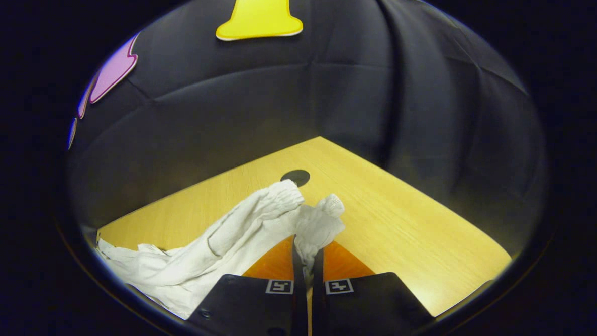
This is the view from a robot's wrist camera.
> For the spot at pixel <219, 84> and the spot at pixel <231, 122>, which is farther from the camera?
Out of the spot at pixel <219, 84> and the spot at pixel <231, 122>, the one further from the camera is the spot at pixel <231, 122>.
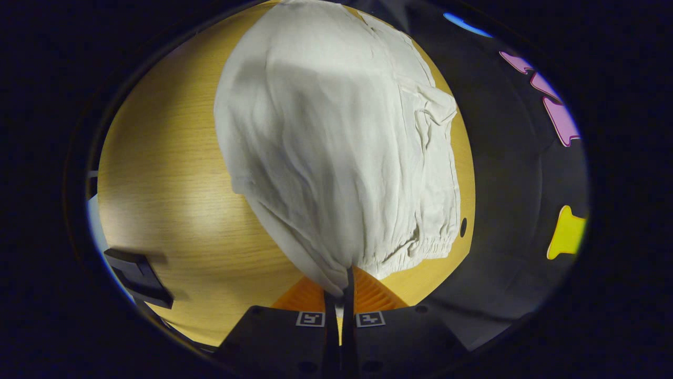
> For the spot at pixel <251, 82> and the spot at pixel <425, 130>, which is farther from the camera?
Out of the spot at pixel <251, 82> and the spot at pixel <425, 130>, the one further from the camera is the spot at pixel <425, 130>.
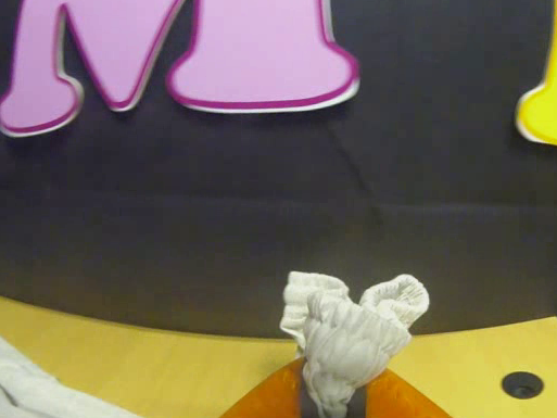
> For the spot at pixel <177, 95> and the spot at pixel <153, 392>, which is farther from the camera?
Out of the spot at pixel <177, 95> and the spot at pixel <153, 392>, the one further from the camera is the spot at pixel <153, 392>.
